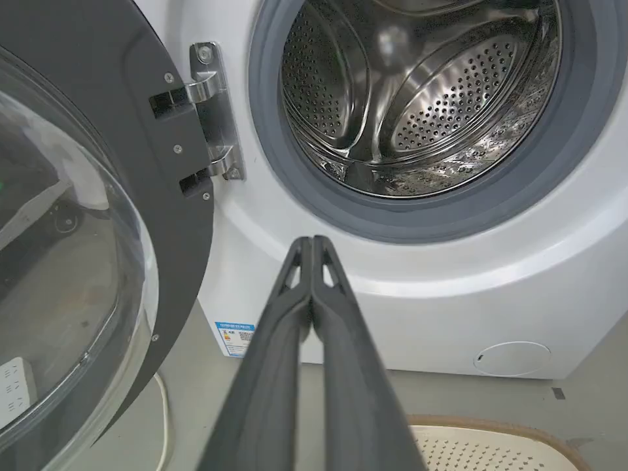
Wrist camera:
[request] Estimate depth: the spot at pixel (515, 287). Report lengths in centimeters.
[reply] around 40.0 cm
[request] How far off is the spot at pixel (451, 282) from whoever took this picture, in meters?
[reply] around 0.429 m
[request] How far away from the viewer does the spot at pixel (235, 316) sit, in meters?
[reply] around 0.524 m
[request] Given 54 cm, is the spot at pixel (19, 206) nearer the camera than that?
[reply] yes
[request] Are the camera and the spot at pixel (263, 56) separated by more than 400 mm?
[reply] no
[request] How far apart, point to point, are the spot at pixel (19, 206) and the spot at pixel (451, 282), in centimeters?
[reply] around 45.3 cm
